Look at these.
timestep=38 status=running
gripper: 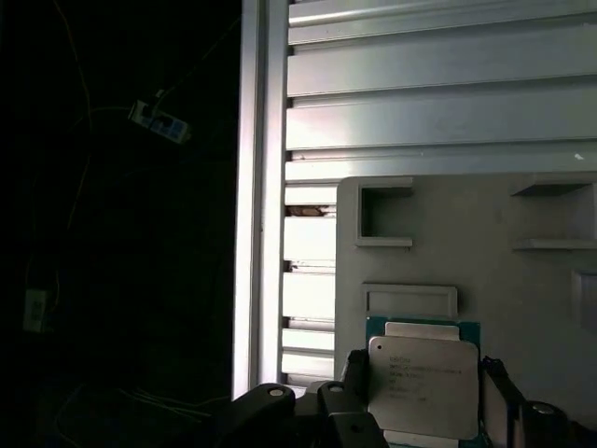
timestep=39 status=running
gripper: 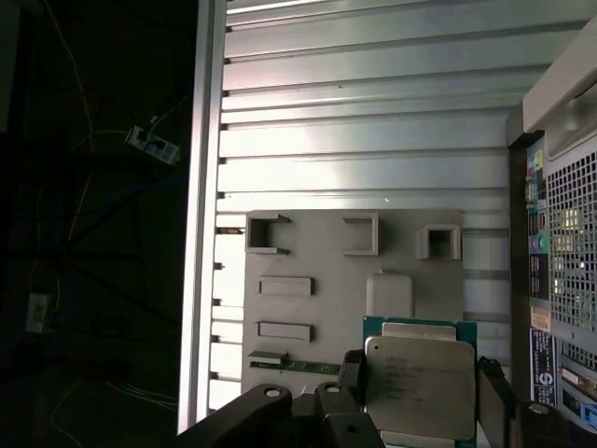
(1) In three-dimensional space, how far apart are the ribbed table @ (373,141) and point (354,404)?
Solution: 31.4 cm
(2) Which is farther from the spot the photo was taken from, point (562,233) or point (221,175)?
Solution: point (221,175)
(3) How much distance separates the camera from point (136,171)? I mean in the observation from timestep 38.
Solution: 120.9 cm
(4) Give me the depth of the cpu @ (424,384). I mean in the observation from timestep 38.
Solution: 14.6 cm
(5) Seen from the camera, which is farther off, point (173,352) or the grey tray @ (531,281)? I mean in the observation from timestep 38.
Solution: point (173,352)
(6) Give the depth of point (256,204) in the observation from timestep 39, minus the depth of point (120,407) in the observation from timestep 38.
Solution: -78.3 cm
